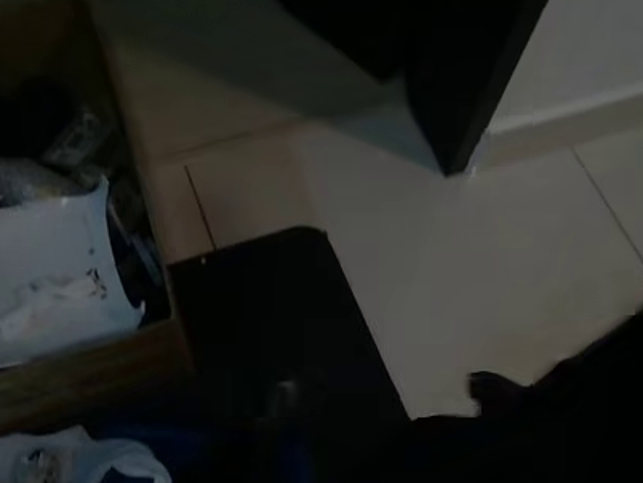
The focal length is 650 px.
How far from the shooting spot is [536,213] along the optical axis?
0.89m

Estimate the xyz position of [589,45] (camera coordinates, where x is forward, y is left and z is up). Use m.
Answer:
(0.772, -0.313, 0.229)

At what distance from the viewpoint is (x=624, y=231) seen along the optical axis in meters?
0.89

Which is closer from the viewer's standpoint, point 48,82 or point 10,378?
point 10,378

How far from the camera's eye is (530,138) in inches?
35.37

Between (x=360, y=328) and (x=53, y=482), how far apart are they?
37.5cm

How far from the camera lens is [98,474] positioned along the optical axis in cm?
65.9

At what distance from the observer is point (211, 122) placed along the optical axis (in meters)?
0.91

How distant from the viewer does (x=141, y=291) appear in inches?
25.42

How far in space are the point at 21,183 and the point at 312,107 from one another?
414 millimetres

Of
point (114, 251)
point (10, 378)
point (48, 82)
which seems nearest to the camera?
point (10, 378)

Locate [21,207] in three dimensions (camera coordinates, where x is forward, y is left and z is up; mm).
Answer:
(664, 305, 34)

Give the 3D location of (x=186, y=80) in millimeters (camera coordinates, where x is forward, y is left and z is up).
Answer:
(943, 194, 228)

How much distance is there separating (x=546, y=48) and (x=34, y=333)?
2.050ft

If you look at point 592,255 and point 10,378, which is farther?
point 592,255

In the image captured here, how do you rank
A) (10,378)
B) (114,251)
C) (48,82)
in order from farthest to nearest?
(48,82) → (114,251) → (10,378)

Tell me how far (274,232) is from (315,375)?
19.5 centimetres

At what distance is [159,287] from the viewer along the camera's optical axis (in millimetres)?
641

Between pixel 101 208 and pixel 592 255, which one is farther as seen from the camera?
pixel 592 255

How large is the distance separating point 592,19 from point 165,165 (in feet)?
1.78

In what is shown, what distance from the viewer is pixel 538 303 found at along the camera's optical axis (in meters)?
0.83

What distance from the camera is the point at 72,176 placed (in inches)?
30.40

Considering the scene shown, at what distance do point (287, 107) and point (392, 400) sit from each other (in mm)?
443
